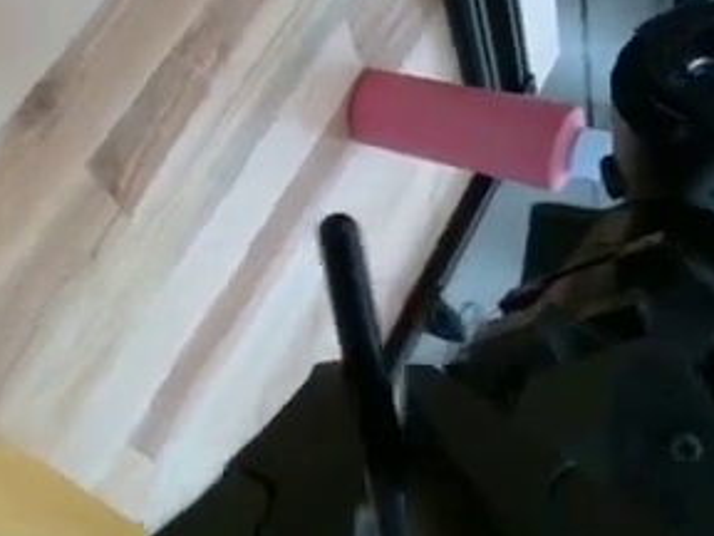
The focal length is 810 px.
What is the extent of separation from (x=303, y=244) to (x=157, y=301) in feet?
0.45

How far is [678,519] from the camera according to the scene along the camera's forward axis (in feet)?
0.45

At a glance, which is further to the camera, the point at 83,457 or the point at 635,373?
the point at 83,457

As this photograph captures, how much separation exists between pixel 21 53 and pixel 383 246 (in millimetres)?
367

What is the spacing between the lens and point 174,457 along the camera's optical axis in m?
0.47

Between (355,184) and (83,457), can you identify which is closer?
(83,457)

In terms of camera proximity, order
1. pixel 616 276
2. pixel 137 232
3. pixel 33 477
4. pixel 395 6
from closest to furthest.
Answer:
pixel 616 276 → pixel 33 477 → pixel 137 232 → pixel 395 6

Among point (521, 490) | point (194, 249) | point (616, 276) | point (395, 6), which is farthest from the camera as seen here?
point (395, 6)

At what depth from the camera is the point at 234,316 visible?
0.48 metres

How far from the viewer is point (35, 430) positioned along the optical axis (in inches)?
14.24

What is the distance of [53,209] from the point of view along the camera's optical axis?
1.101 ft

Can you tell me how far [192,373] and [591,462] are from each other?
13.68 inches

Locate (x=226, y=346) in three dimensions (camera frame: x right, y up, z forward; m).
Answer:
(-0.079, -0.047, 0.480)

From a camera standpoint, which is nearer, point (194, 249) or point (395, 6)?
point (194, 249)

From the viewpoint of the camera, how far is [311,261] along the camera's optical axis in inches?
21.21

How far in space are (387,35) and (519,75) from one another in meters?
0.19

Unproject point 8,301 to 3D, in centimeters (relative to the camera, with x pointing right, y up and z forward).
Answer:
(-14.6, -1.4, 32.8)

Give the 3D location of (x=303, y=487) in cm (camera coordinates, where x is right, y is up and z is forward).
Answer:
(-0.5, -1.9, 7.1)

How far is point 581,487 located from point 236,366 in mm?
437

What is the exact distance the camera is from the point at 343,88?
1.685 feet

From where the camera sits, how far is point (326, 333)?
590mm

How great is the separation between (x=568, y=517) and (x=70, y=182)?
31.2cm

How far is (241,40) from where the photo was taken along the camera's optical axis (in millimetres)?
412
